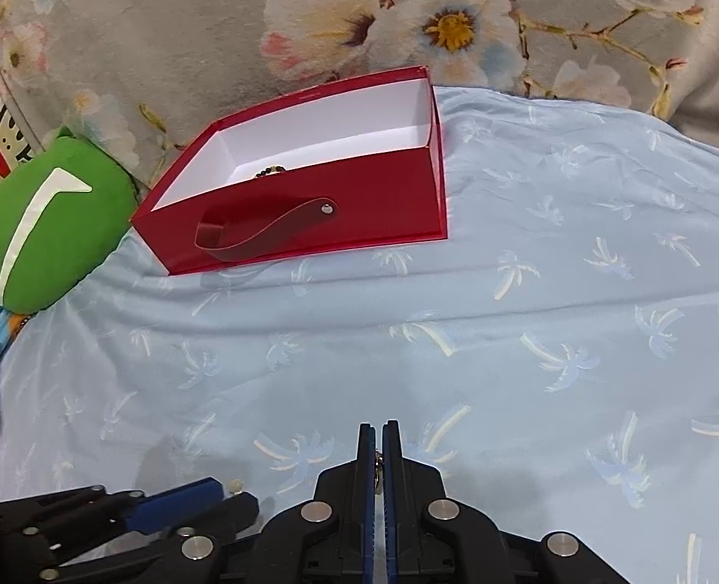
- between the point at (x=247, y=338) and the point at (x=189, y=125) which is further from camera
[A] the point at (x=247, y=338) [B] the point at (x=189, y=125)
- B
- The point at (x=211, y=472) is less than 8.3 centimeters from camera, true?
[A] No [B] Yes
- A
- Depth of the point at (x=116, y=450) from the viewer?
[A] 23.7 centimeters [B] 47.4 centimeters
- A
- Please report the distance between the lens and the point at (x=259, y=266).
[A] 12.3 centimeters [B] 21.3 centimeters [C] 63.5 centimeters [D] 36.8 centimeters
- D
